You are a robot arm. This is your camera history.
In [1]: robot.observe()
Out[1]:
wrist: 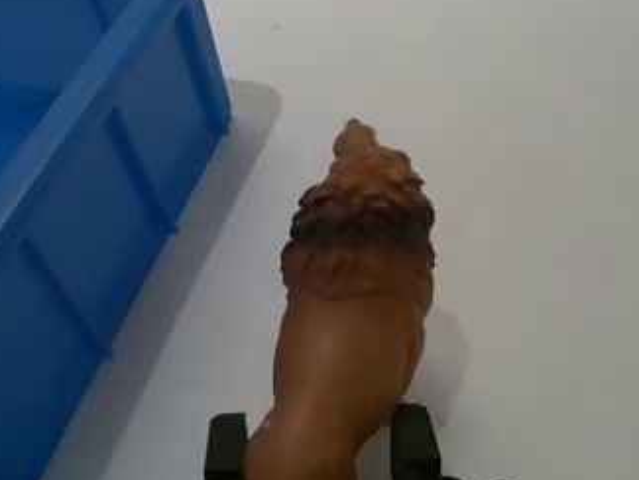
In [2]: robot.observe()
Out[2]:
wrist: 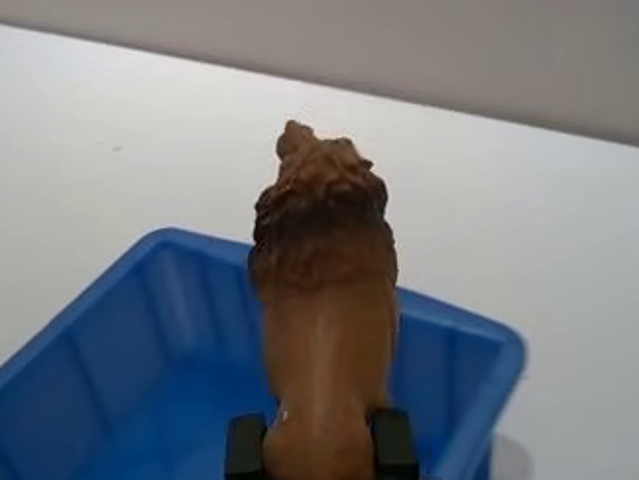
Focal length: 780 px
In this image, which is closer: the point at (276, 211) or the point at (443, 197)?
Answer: point at (276, 211)
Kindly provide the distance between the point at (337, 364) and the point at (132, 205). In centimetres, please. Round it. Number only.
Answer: 36
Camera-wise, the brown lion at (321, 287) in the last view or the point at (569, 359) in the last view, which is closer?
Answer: brown lion at (321, 287) in the last view
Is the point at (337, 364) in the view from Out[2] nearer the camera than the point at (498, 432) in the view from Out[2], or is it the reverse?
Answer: point at (337, 364) in the view from Out[2]
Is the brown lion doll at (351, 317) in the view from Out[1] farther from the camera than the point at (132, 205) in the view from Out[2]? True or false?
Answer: false
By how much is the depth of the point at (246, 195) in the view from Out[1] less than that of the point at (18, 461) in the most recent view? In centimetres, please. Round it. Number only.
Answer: 4
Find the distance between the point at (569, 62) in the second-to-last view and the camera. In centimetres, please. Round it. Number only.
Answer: 28
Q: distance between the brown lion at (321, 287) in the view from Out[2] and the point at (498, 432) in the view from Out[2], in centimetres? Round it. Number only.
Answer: 20
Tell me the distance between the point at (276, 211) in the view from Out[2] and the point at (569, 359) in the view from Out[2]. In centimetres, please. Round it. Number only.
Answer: 25
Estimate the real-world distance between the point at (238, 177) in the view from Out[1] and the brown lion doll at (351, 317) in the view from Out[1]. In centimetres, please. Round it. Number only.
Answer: 11
